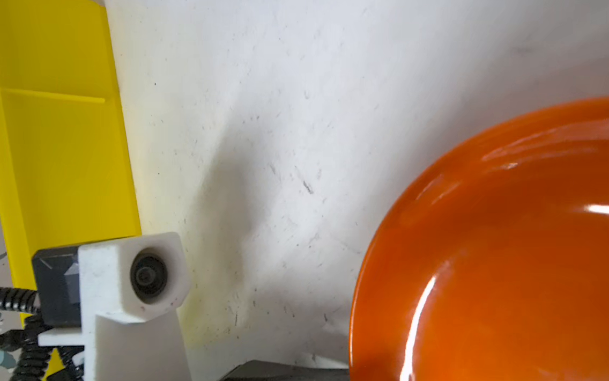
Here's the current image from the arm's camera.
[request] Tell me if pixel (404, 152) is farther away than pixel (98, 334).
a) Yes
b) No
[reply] b
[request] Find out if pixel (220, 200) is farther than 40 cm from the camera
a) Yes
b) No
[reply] b
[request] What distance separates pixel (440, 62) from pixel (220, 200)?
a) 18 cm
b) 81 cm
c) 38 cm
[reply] a
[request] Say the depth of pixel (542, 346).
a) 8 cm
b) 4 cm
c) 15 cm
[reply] a
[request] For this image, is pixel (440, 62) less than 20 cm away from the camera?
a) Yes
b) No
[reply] a
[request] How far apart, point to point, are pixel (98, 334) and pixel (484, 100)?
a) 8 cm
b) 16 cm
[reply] b
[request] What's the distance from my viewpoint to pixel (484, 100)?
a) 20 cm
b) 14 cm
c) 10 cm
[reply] c
